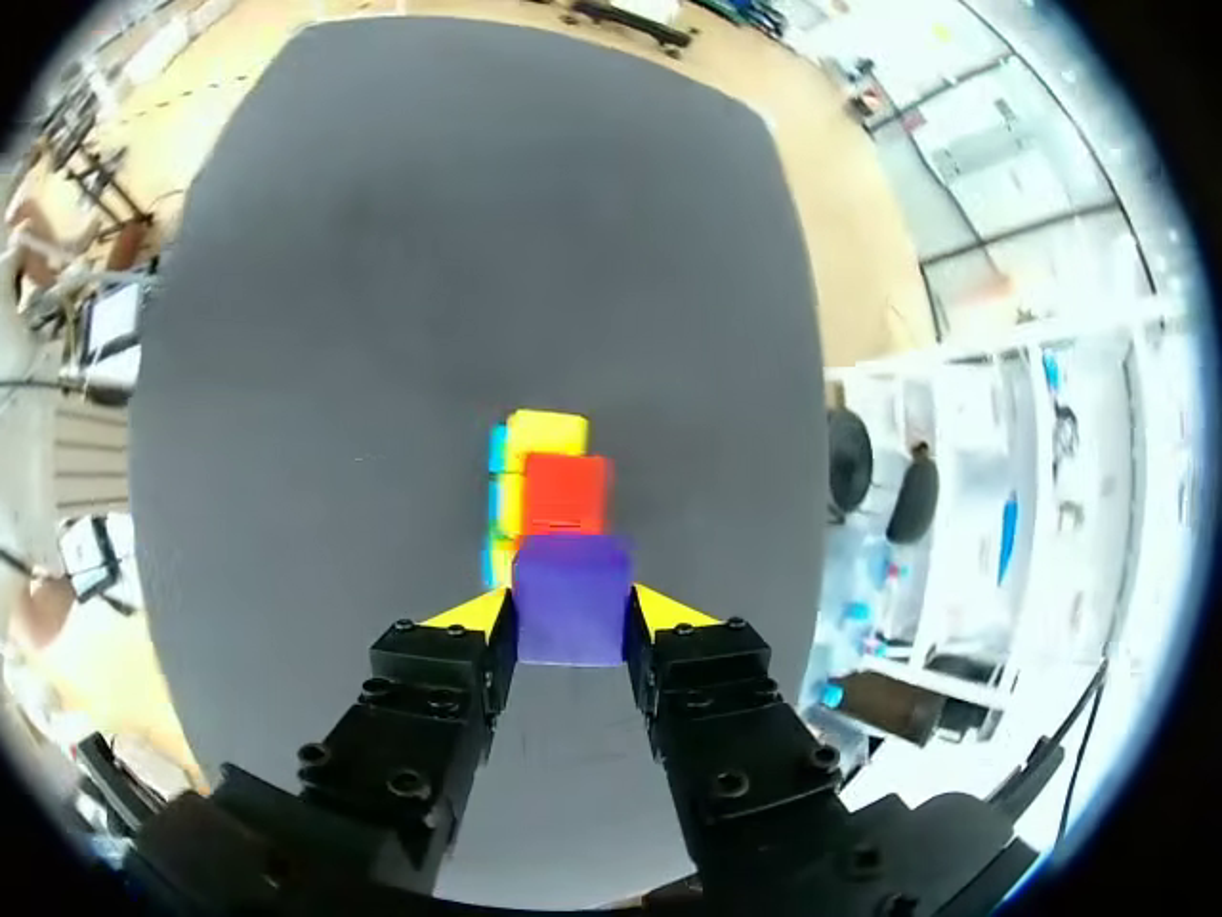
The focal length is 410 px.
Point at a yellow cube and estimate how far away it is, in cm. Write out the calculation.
Position in the image: (537, 430)
Edges: (506, 441), (587, 441)
Apparent size = 587 − 506 = 81 px
True size ≈ 3.9 cm
Distance from the camera = focal length × true size / apparent size = 410 × 3.9 / 81 = 19.7 cm
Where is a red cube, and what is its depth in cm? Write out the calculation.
Position in the image: (566, 488)
Edges: (523, 494), (605, 497)
Apparent size = √((605 − 523)² + (497 − 494)²) = 82 px
True size ≈ 3.4 cm
Distance from the camera = focal length × true size / apparent size = 410 × 3.4 / 82 = 17.0 cm
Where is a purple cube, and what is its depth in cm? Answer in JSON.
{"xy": [569, 577], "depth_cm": 9.0}
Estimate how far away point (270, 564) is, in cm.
20.9
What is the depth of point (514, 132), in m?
0.280
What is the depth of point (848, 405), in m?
1.380
